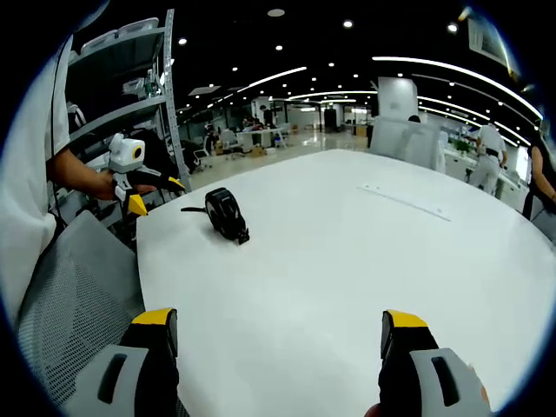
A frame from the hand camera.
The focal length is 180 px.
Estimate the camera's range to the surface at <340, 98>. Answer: It's about 496.3 centimeters away.
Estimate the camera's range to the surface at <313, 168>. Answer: It's about 71.5 centimeters away.
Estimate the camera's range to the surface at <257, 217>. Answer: It's about 41.1 centimeters away.
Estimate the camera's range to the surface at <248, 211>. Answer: It's about 44.3 centimeters away.
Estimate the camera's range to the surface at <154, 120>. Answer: It's about 116.1 centimeters away.
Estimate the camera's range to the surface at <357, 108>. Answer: It's about 481.1 centimeters away.
